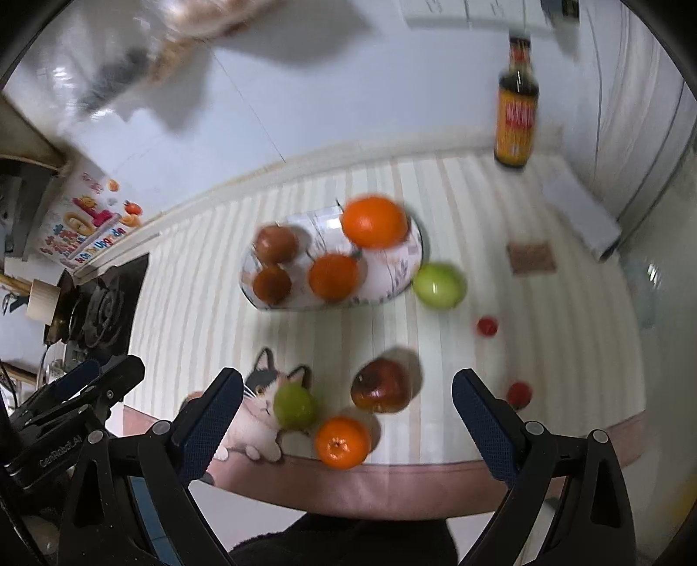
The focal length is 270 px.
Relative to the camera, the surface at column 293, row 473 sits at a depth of 295mm.
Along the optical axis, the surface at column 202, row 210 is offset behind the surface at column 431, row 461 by 292mm.
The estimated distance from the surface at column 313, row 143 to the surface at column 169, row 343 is 466mm.
